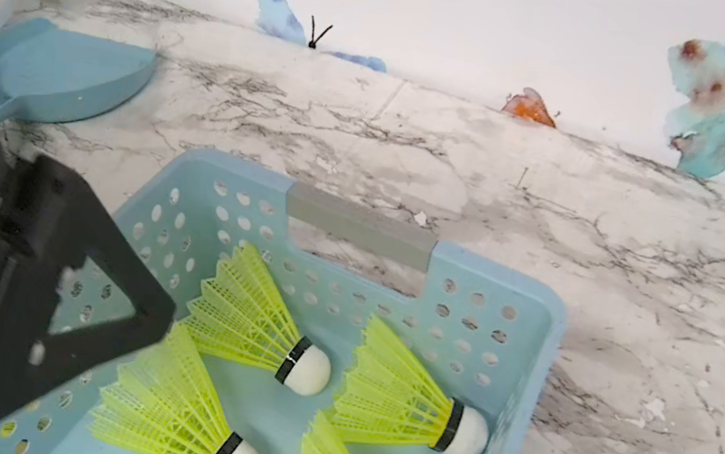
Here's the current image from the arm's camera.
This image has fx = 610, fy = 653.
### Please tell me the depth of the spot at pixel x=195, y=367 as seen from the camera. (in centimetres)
28.3 cm

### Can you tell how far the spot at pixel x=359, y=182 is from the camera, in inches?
18.0 in

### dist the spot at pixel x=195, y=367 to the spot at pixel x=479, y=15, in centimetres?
34.9 cm

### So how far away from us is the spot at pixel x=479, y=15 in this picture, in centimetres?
51.0 cm

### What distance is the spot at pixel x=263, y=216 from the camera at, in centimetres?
32.8 cm

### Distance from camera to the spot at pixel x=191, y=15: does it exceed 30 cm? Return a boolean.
True

